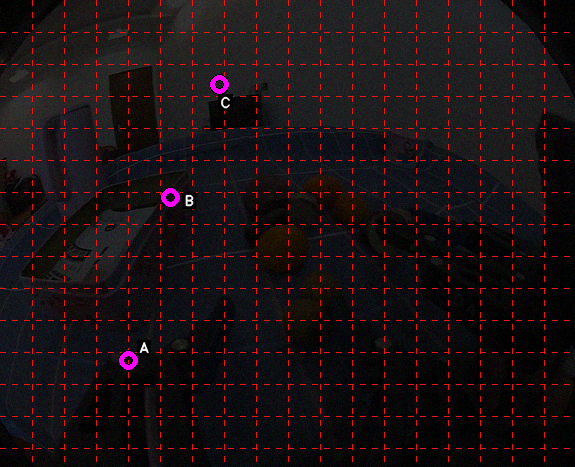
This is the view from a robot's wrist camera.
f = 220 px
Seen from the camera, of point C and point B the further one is point C.
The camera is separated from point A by 6.1 cm.
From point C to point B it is 235.2 cm.
